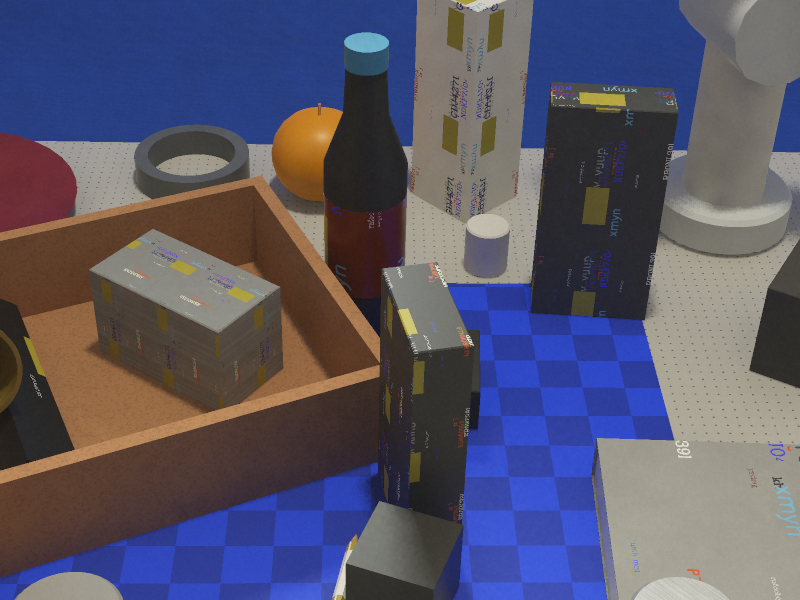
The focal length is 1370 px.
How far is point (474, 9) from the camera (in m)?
1.04
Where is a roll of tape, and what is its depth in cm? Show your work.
Pixel: (189, 145)
Edges: (135, 169), (246, 144)
Size in the image = √((246 − 135)² + (169 − 144)²) = 114 px
Physical size ≈ 10.1 cm
Depth = focal length × physical size ÷ size in the image = 1370 × 10.1 ÷ 114 = 121.4 cm
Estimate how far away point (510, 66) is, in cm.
110.3
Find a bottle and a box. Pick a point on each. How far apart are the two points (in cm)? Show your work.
Bottle: at (365, 180), depth ≈ 94.3 cm
Box: at (601, 198), depth ≈ 99.2 cm
Offset across the image ≈ 17.0 cm
Depth offset = 99.2 − 94.3 = 4.9 cm
Distance = √(offset across the image² + depth offset²) = √(17.0² + 4.9²) = 17.7 cm
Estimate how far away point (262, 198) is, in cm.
104.5
